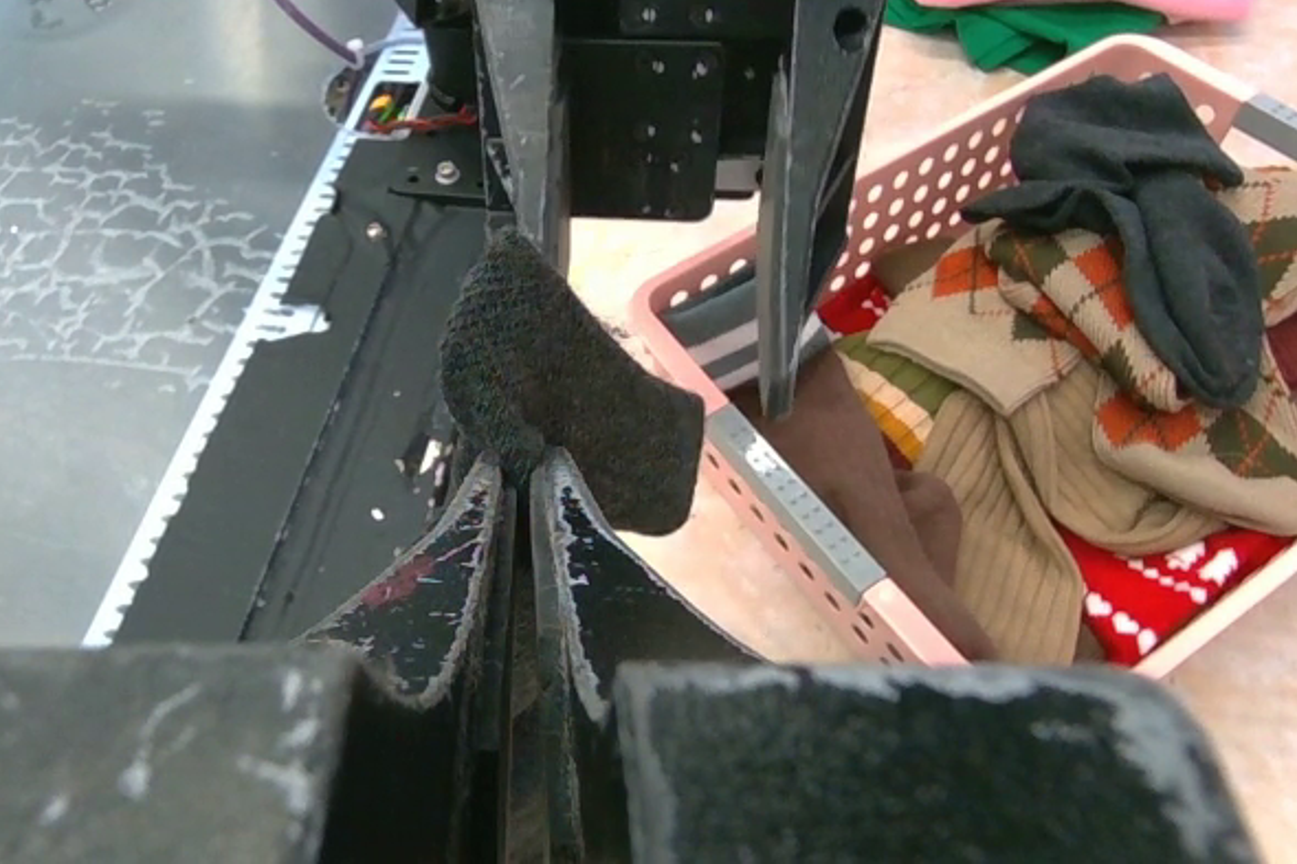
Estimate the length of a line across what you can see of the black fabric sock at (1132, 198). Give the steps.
Actual span ≈ 12.0 cm
Edges: (1023, 112), (1261, 301)
Apparent span = √((1261 - 1023)² + (301 - 112)²) = 304 px
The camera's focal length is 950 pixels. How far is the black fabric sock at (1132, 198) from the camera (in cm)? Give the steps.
Depth = focal length × actual span / apparent span = 950 × 12.0 / 304 = 37.5 cm
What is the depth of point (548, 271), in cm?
14.0
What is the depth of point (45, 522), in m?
0.42
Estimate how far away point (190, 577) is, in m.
0.40
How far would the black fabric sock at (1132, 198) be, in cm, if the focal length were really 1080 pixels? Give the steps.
Depth = focal length × actual span / apparent span = 1080 × 12.0 / 304 = 42.6 cm
